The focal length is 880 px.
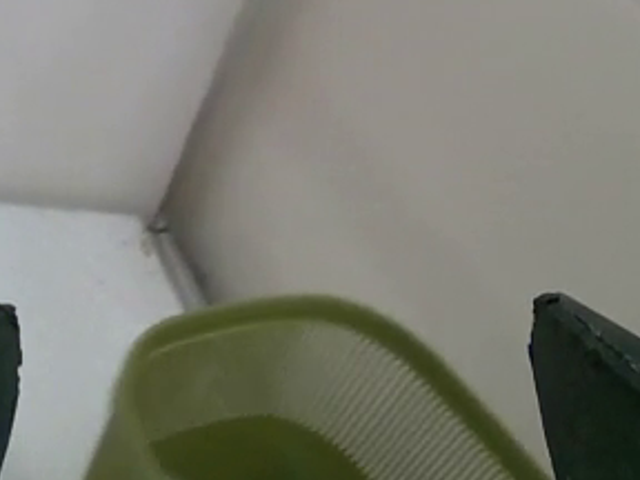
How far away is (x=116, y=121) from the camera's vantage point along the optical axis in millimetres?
979

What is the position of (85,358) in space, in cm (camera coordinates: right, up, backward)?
(-22.1, -11.1, -82.7)

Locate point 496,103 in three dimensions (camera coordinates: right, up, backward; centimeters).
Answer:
(14.5, 11.3, -72.4)

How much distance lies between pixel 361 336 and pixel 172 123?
53.3cm

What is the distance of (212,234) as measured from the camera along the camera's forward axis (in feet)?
3.410

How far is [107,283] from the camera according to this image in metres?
0.929

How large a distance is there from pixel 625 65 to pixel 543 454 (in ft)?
0.955

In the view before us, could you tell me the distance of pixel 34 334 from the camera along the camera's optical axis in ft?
2.691

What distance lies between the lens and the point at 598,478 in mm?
118

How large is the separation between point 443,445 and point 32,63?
0.579 metres

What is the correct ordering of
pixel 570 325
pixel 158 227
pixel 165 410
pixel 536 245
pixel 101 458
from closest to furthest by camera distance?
pixel 570 325 < pixel 101 458 < pixel 165 410 < pixel 536 245 < pixel 158 227

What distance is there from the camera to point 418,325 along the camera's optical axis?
76.8 cm

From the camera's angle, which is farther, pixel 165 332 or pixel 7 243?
pixel 7 243

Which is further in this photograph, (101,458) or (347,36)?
(347,36)

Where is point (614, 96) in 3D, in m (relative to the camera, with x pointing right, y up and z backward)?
(0.215, 0.105, -0.640)

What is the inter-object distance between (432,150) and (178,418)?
364 millimetres

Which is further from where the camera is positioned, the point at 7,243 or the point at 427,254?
the point at 7,243

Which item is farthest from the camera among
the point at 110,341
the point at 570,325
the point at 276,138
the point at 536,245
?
the point at 276,138

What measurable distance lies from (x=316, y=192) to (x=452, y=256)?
7.85 inches

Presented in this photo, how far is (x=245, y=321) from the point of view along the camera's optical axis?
51.0 cm

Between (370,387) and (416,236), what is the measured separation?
23.2 cm

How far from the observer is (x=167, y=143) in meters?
1.036

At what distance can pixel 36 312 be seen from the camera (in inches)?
33.16
